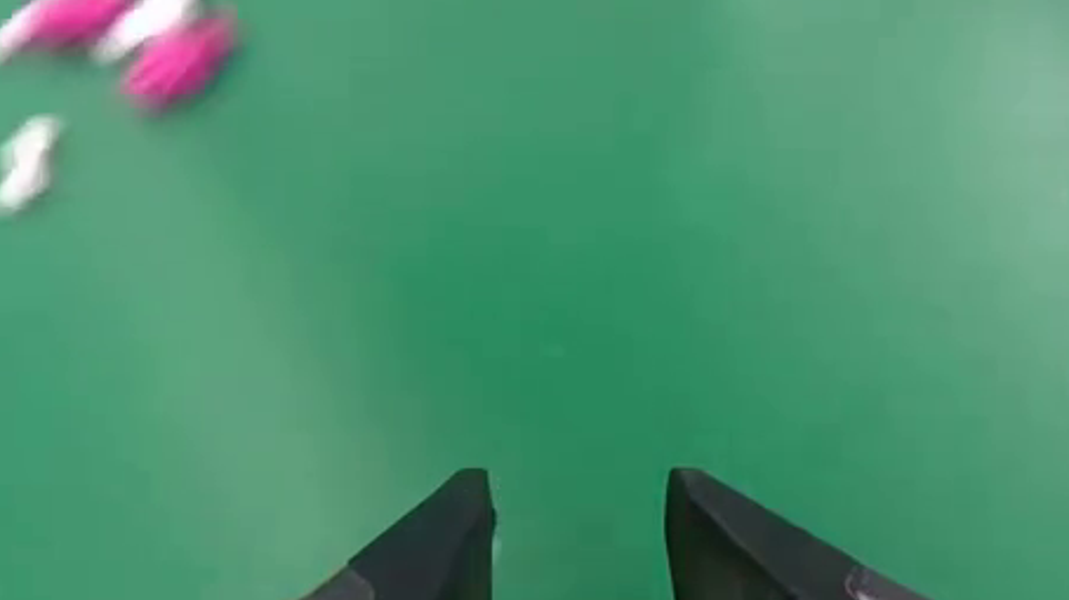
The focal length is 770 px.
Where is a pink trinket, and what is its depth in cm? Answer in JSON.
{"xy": [180, 62], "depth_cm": 23.7}
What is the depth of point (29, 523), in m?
0.179
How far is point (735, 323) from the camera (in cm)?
19.0
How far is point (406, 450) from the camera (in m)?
0.181
